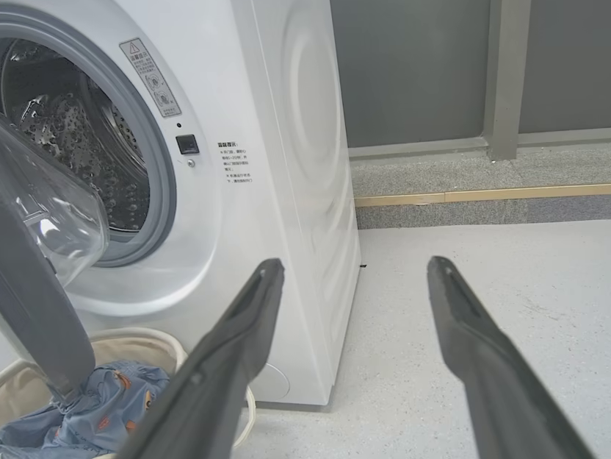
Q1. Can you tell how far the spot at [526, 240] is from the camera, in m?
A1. Somewhere near 0.94 m.

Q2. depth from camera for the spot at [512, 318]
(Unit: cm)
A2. It's roughly 73 cm from the lens.

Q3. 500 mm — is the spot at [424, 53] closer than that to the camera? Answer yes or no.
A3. no

